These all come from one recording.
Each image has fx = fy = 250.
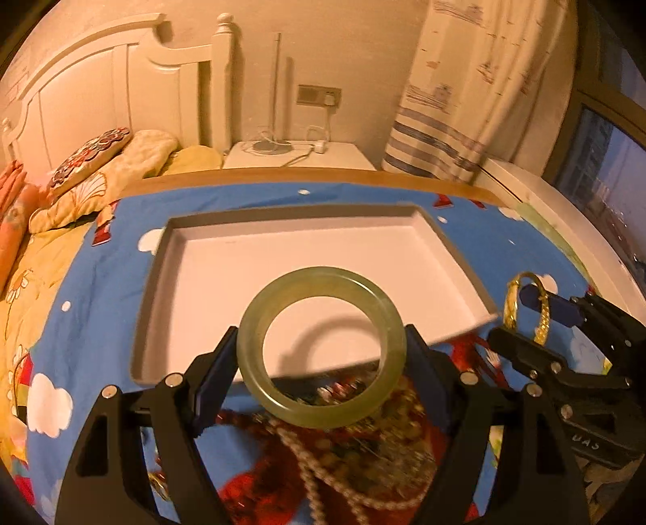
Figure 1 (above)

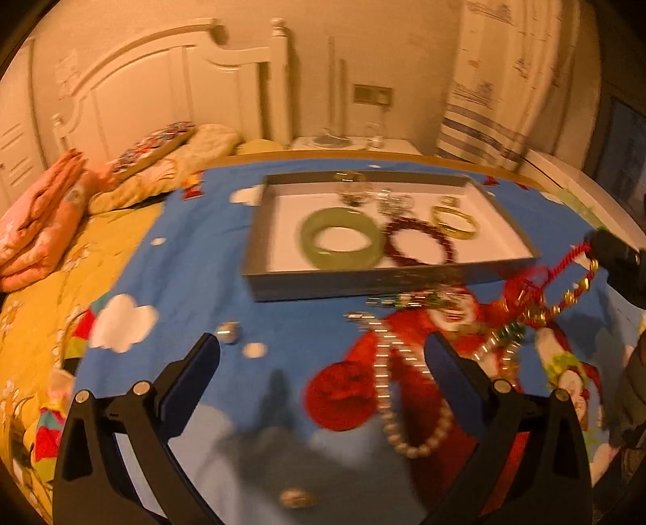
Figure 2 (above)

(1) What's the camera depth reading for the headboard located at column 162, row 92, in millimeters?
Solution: 747
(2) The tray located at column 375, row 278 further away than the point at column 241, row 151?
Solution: No.
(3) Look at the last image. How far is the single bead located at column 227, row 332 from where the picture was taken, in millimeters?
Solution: 163
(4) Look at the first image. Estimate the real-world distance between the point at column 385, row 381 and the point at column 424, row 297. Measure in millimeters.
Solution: 152
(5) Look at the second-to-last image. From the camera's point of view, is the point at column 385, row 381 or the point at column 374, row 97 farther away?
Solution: point at column 374, row 97
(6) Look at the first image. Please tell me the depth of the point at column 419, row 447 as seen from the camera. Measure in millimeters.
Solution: 123
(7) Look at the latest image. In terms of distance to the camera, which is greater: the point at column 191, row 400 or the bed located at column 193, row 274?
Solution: bed located at column 193, row 274
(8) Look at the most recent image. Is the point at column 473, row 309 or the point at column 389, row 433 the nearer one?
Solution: point at column 389, row 433
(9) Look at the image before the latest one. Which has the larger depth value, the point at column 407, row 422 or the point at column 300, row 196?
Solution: point at column 300, row 196
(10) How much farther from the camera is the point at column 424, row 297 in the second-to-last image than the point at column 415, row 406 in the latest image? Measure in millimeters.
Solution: 92
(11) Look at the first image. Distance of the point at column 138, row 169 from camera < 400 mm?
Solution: No.
